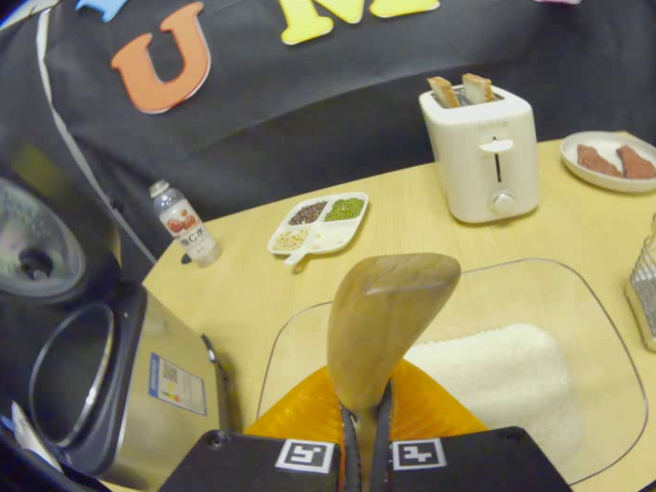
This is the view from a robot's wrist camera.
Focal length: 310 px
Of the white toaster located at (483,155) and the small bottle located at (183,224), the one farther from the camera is the small bottle.
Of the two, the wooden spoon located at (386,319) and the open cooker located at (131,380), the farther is the open cooker.
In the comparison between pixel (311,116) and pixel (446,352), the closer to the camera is pixel (446,352).
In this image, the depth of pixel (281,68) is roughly 54.0 cm.
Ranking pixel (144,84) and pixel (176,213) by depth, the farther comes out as pixel (144,84).
